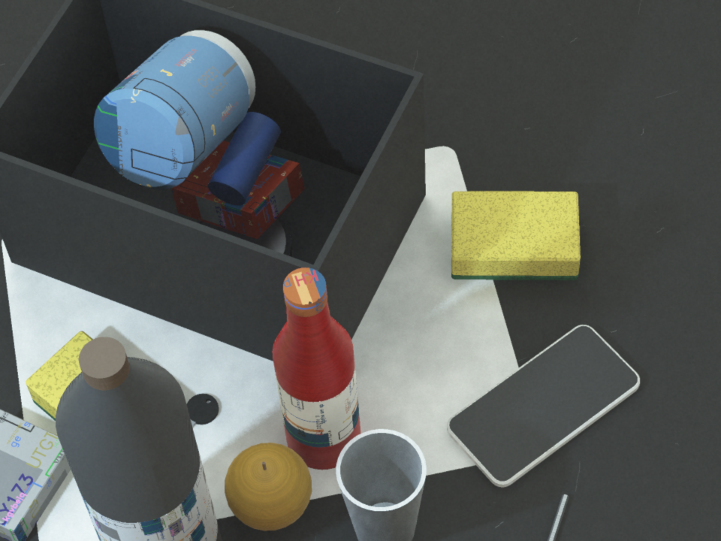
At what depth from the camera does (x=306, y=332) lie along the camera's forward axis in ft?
4.26

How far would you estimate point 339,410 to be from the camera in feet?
4.53

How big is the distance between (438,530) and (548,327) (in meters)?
0.20

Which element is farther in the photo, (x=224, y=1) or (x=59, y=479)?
(x=224, y=1)

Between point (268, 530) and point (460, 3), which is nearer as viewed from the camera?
point (268, 530)

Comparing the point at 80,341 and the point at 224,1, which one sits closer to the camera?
the point at 80,341

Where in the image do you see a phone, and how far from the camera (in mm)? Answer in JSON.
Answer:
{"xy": [542, 405], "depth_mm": 1469}

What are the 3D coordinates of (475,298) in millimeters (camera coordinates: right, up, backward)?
(96, -24, -1533)

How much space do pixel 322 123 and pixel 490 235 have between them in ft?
0.57

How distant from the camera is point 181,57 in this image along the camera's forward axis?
145.0 centimetres

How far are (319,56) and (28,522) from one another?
43.4cm

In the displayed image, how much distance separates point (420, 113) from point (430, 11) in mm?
248

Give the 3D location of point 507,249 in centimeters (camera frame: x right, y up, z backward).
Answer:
(12.1, 1.8, -151.8)

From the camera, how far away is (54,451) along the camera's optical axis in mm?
1441

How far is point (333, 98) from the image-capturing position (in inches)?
59.78

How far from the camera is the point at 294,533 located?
1.43 m

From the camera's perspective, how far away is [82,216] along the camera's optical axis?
1441 millimetres

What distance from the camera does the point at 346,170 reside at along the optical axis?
160.2 centimetres

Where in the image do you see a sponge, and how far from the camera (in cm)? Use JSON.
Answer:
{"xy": [515, 235], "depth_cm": 152.5}
